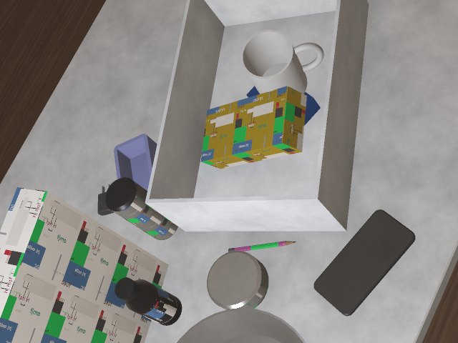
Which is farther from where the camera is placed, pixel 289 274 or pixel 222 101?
pixel 222 101

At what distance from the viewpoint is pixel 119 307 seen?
1.058 meters

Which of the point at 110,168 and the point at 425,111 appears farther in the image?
the point at 110,168

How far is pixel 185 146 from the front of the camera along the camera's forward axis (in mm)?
1167

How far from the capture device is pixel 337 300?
1.005m

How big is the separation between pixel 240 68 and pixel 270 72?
0.349ft

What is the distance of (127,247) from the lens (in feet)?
3.482

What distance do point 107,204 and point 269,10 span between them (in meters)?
0.424

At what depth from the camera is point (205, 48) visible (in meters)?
1.235

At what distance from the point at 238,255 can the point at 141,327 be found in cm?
18.5

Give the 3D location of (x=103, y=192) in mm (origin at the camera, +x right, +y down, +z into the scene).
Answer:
(-210, 35, 1261)

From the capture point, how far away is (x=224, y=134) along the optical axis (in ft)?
3.710

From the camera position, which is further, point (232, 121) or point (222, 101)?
point (222, 101)

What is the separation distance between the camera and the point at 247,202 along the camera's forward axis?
1.003 metres

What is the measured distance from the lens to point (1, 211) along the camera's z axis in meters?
1.360

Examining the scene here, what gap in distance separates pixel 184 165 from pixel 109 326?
0.273m

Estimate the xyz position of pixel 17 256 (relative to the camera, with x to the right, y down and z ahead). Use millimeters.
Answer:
(-250, 100, 892)

